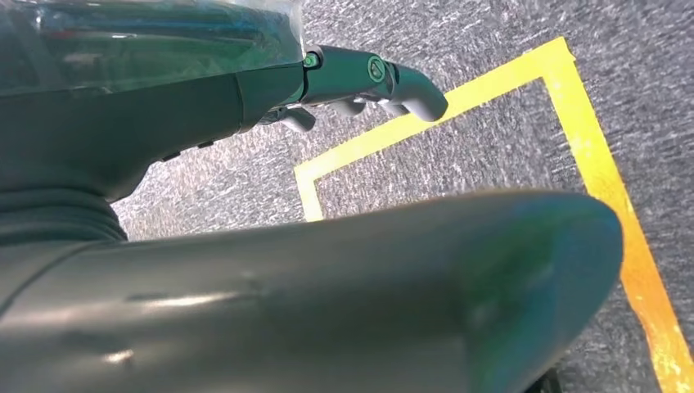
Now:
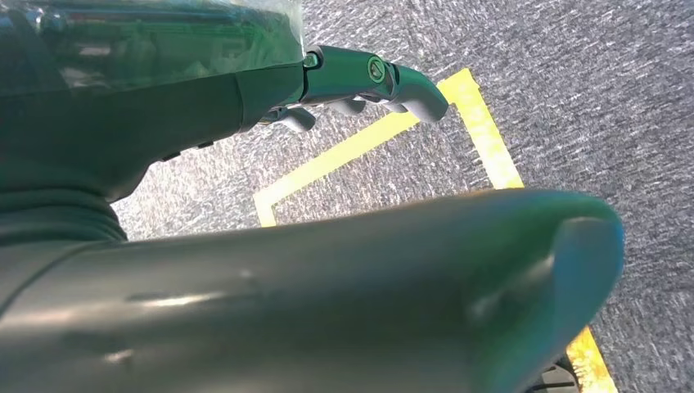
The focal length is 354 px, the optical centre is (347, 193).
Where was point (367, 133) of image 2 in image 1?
hidden
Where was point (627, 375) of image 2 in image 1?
out of view
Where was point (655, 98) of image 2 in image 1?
out of view
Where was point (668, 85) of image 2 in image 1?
out of view
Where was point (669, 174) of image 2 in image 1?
out of view
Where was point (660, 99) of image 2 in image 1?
out of view
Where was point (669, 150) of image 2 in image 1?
out of view
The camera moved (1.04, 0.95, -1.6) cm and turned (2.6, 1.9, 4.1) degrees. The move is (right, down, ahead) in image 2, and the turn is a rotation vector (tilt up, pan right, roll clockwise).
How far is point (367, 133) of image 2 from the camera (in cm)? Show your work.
Match in image 1: hidden, so can't triangulate
Depth by eye ≈ 55.2 cm
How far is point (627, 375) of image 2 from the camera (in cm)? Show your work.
Match in image 1: out of view, so can't triangulate
Depth by eye ≈ 40.5 cm
